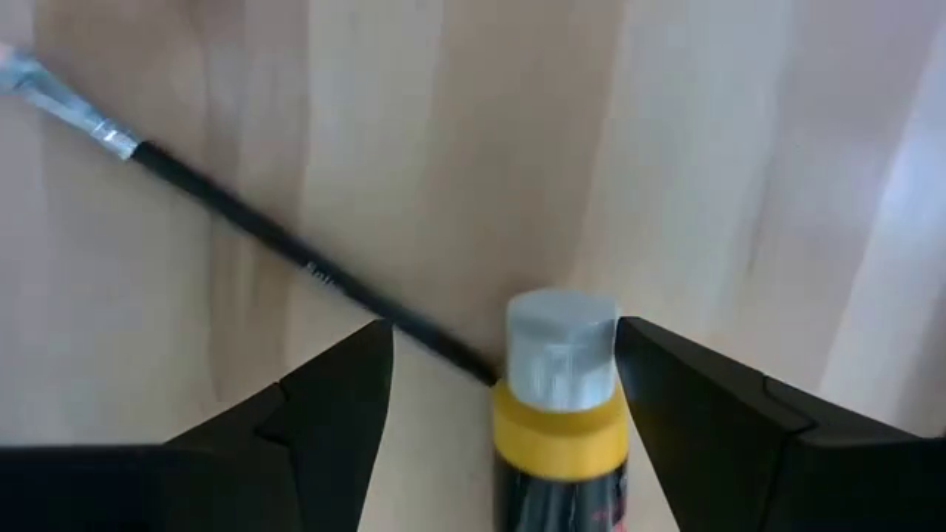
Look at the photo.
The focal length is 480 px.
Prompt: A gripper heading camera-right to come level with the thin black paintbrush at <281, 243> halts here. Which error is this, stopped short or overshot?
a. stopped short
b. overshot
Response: b.

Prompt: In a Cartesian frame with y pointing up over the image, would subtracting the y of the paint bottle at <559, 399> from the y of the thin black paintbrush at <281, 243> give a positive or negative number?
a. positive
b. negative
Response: a.

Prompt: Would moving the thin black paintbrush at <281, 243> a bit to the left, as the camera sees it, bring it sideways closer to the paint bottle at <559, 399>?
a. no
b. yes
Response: a.

